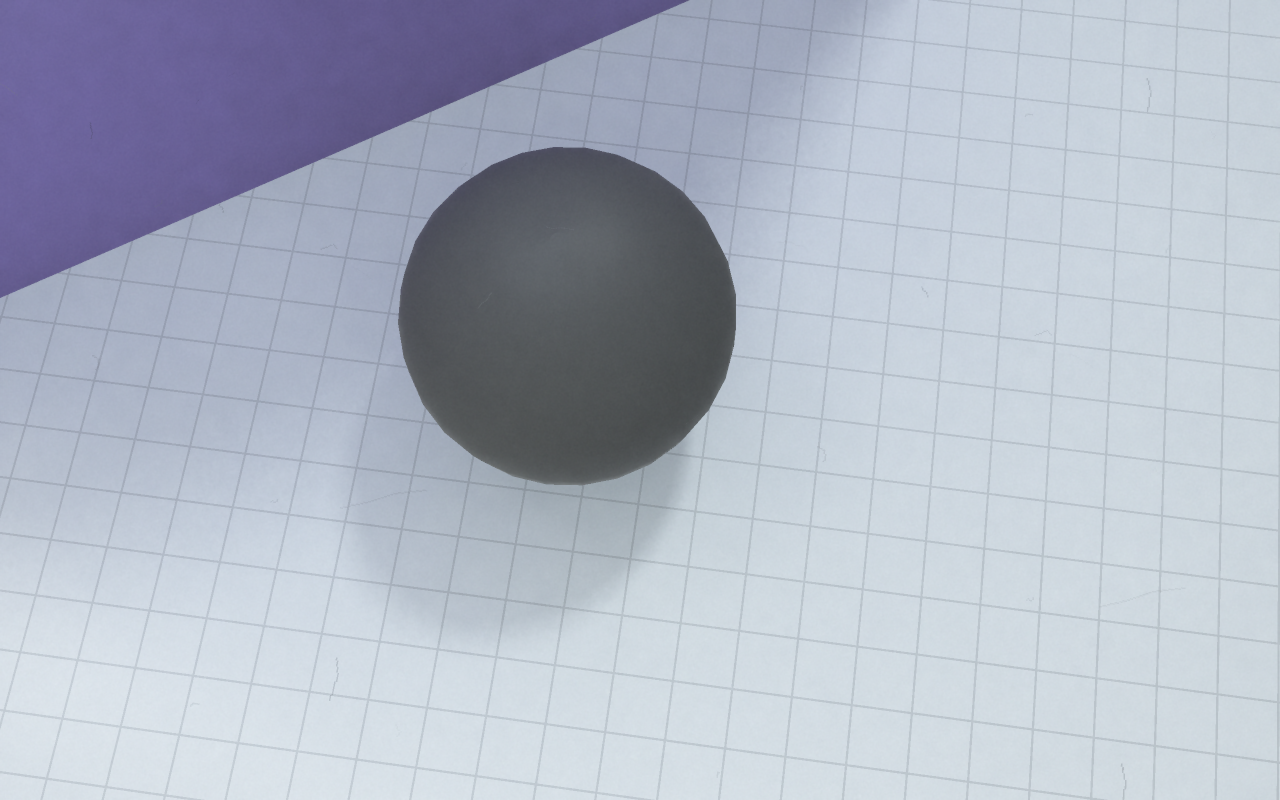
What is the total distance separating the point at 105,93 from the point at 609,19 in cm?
11.9

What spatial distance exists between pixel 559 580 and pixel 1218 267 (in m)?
0.161

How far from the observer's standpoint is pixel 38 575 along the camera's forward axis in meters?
0.362

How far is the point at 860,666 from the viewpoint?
13.89 inches

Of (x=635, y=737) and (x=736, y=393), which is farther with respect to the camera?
(x=736, y=393)

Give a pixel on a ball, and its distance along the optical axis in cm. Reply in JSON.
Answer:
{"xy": [567, 316], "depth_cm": 31.2}

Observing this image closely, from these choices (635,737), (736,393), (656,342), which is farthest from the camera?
(736,393)

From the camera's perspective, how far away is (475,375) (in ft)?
1.045

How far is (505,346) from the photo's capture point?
31.4 cm

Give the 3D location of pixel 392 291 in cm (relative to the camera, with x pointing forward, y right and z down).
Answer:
(38.5, -5.5, -2.4)

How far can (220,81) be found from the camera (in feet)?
1.163

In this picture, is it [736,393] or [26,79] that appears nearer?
[26,79]

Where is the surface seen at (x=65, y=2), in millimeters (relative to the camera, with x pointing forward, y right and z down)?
(313, -104, -72)

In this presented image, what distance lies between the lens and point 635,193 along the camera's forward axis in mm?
324

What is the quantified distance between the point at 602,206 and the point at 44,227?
0.427ft

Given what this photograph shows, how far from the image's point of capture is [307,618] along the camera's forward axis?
1.173 ft

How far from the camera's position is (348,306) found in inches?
15.09

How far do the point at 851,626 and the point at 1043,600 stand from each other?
1.57 inches
